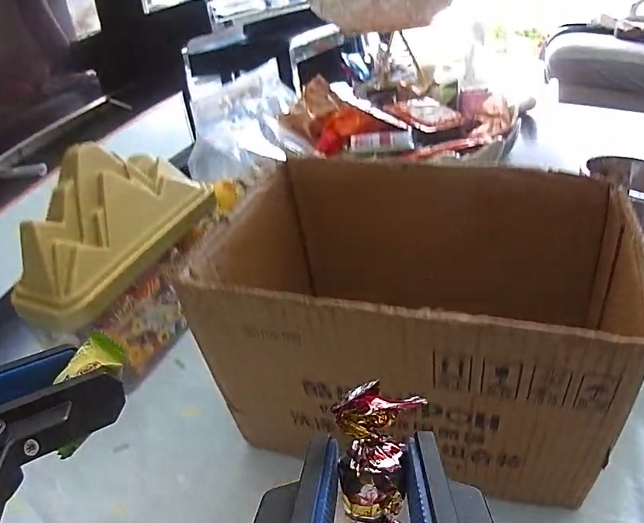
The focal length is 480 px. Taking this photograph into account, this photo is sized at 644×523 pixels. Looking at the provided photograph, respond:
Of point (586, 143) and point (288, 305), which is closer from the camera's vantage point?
point (288, 305)

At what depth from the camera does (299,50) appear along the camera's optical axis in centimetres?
196.1

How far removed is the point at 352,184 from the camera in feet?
1.085

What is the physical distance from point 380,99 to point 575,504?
1.693ft

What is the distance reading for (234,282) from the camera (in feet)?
0.966

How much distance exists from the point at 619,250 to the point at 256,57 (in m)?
2.042

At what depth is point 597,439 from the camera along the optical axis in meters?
0.187

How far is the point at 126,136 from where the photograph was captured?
1.448 m

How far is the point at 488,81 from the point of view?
72.1 cm

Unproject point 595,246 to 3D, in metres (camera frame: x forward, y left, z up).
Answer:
(0.280, -0.178, 0.014)

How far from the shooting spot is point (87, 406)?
4.89 inches

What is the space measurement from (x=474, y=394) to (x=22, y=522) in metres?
0.346

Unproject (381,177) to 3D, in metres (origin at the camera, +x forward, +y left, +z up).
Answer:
(0.318, -0.039, 0.057)

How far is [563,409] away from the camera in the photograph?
0.600ft

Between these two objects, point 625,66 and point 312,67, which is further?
point 312,67

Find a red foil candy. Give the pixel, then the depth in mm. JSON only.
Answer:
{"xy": [372, 475], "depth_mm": 97}

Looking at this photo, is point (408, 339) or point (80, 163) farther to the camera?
point (80, 163)

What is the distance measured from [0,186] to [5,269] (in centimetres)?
31.9
